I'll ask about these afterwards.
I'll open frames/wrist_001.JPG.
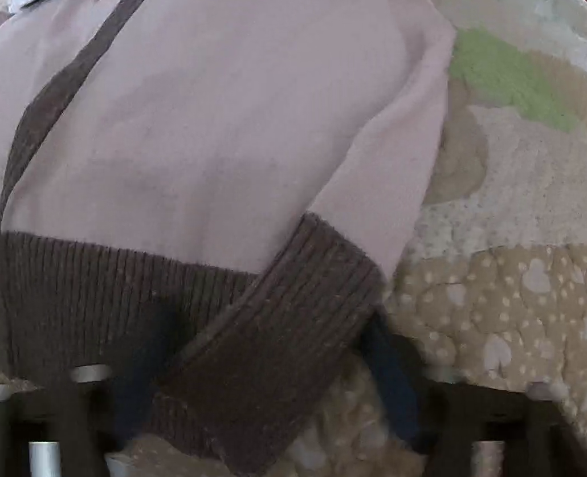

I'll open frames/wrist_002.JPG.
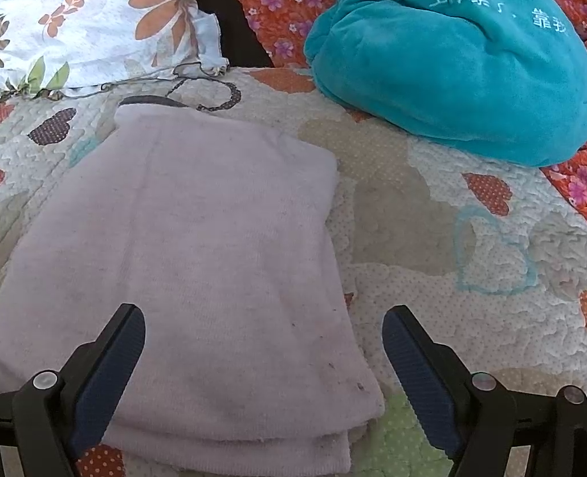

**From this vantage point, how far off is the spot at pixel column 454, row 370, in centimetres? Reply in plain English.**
The distance between the lens and the spot at pixel column 454, row 370 is 7.9 cm.

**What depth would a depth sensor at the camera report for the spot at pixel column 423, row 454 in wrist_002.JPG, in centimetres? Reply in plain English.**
Measured from the camera, the spot at pixel column 423, row 454 in wrist_002.JPG is 15.5 cm away.

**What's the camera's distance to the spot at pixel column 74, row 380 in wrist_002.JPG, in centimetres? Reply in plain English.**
The estimated depth of the spot at pixel column 74, row 380 in wrist_002.JPG from the camera is 6.8 cm.

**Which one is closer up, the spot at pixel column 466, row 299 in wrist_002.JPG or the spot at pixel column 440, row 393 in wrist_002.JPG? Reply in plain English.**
Looking at the spot at pixel column 466, row 299 in wrist_002.JPG and the spot at pixel column 440, row 393 in wrist_002.JPG, what sits nearer the lens is the spot at pixel column 440, row 393 in wrist_002.JPG.

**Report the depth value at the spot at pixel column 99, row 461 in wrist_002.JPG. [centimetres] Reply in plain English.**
Relative to the camera, the spot at pixel column 99, row 461 in wrist_002.JPG sits at a depth of 13.3 cm.

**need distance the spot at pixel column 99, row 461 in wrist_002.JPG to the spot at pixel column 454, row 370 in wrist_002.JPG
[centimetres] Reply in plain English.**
A string stretched from the spot at pixel column 99, row 461 in wrist_002.JPG to the spot at pixel column 454, row 370 in wrist_002.JPG would measure 16.9 cm.

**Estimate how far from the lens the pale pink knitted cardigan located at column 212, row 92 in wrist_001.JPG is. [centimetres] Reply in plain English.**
The depth of the pale pink knitted cardigan located at column 212, row 92 in wrist_001.JPG is 15.1 cm.

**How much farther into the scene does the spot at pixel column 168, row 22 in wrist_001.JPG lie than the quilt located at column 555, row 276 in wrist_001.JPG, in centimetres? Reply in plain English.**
From the camera, the spot at pixel column 168, row 22 in wrist_001.JPG is more distant than the quilt located at column 555, row 276 in wrist_001.JPG by 6.0 cm.

